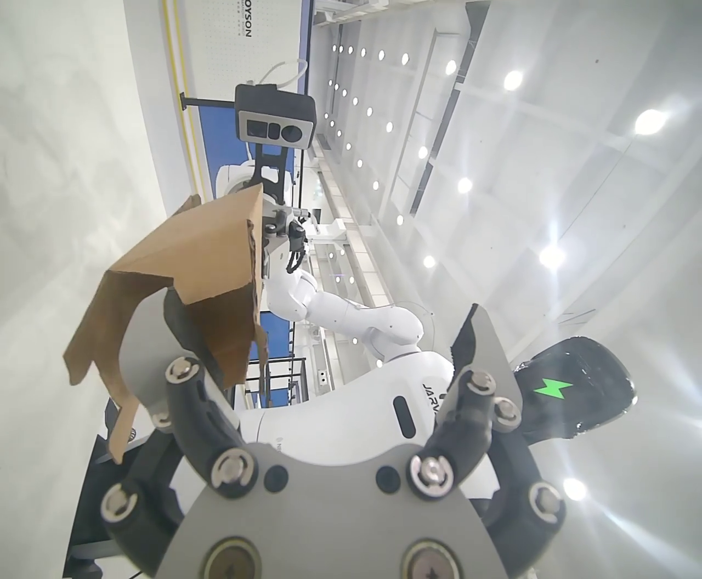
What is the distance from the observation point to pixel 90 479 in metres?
0.584

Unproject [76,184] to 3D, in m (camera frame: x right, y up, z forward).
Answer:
(-0.308, 0.131, 0.290)

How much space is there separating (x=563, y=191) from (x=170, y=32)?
4775 mm

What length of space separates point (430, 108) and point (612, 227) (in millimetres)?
3928

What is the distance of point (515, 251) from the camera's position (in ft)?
13.430

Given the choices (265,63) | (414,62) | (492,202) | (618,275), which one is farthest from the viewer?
(414,62)

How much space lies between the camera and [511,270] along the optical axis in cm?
418.9

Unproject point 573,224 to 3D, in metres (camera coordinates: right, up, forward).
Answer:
(3.240, 0.952, 3.398)

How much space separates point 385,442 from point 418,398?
9.0cm

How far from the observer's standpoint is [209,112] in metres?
2.444

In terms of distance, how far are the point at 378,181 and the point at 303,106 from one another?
728.0 centimetres

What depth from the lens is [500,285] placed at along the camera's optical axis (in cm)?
437.5

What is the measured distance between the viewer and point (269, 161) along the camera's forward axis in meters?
0.277

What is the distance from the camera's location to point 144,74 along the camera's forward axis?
1610 millimetres

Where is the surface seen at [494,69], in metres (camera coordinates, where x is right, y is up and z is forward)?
(2.518, 3.540, 3.866)

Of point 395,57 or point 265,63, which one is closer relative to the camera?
point 265,63

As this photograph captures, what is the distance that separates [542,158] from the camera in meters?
3.584

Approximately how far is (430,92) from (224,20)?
4.541 m

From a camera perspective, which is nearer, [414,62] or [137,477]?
[137,477]

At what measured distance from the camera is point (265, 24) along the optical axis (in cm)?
204.3

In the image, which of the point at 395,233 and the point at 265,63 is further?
the point at 395,233

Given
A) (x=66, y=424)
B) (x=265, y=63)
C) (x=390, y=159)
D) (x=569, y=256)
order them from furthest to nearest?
(x=390, y=159), (x=569, y=256), (x=265, y=63), (x=66, y=424)

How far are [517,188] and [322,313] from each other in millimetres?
4701
